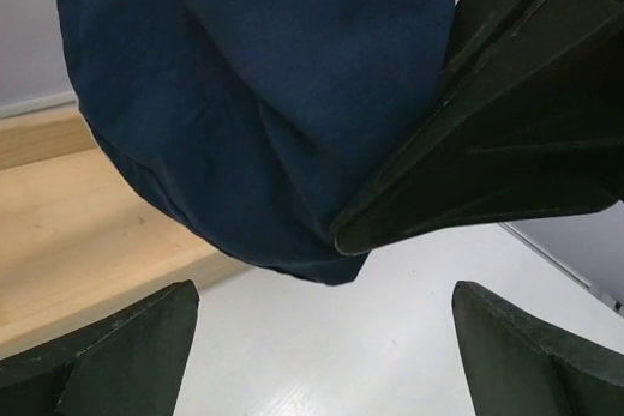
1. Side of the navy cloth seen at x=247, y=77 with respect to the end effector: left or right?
left
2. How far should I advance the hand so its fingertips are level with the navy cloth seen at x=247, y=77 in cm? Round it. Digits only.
2
